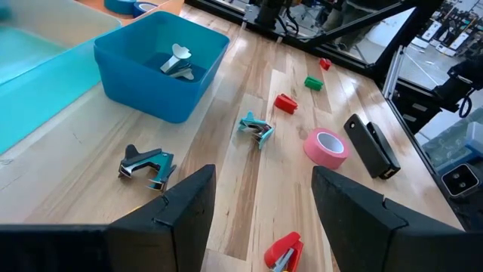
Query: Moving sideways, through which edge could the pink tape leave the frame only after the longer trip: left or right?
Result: left
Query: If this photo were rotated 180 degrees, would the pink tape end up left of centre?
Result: yes
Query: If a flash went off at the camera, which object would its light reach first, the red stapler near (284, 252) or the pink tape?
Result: the red stapler
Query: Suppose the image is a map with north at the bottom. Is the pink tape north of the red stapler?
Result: no
